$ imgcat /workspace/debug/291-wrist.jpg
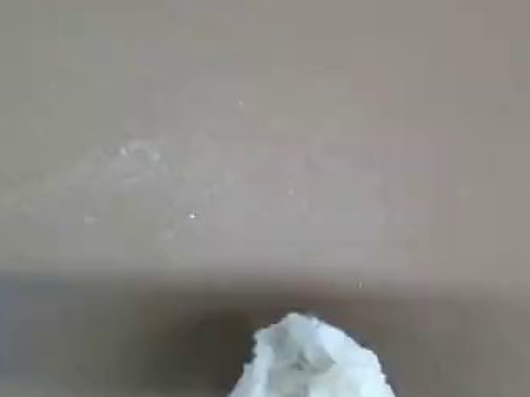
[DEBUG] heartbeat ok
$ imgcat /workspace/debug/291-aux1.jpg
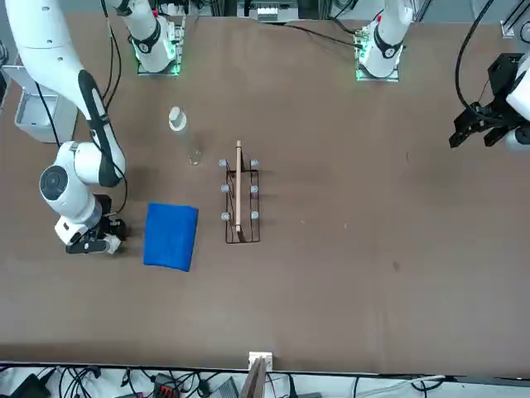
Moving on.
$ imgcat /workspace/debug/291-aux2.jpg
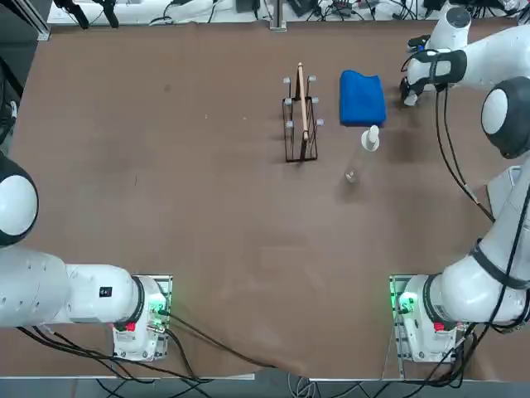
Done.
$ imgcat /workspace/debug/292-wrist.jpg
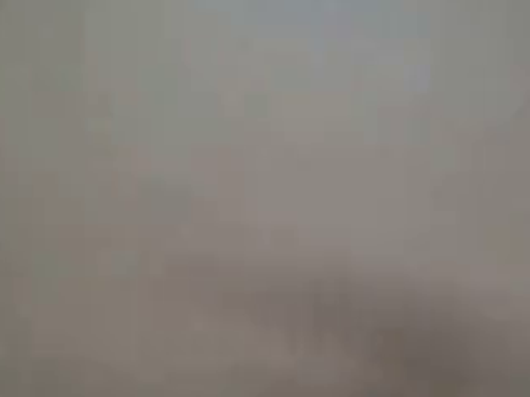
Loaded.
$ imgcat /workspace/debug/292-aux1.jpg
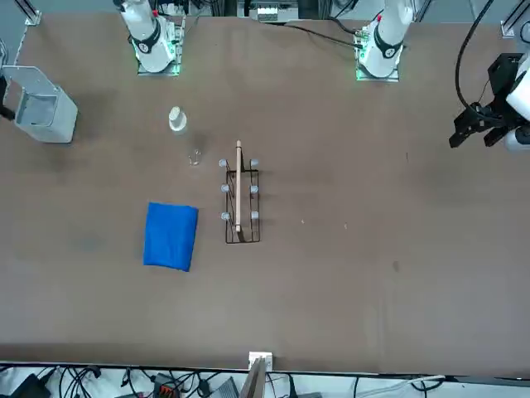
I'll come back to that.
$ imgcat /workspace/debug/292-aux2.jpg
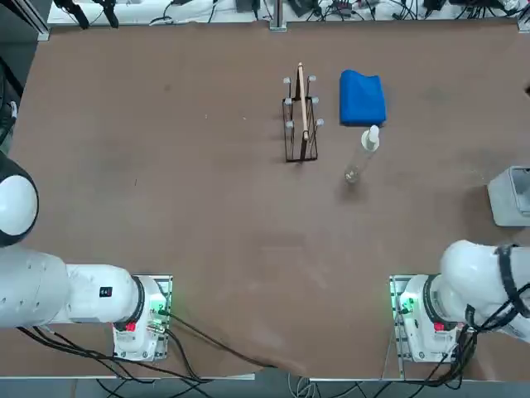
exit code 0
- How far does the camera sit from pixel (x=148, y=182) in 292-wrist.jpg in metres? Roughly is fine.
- Approx. 0.48 metres.
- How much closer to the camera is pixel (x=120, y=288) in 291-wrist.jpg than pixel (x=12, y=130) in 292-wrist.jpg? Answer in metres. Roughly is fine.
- 0.32 metres.
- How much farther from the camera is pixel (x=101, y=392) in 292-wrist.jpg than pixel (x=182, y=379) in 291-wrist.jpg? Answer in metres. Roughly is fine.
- 0.32 metres.
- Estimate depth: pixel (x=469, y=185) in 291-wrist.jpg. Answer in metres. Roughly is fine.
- Approx. 0.18 metres.
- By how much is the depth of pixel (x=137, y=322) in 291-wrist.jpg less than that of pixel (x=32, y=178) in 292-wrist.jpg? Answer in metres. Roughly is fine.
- 0.32 metres.
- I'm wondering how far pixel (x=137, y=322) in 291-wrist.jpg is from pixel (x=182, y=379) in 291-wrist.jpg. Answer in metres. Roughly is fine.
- Approx. 0.02 metres.
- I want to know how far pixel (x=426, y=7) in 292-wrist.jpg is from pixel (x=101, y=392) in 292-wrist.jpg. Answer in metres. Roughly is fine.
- Approx. 0.37 metres.
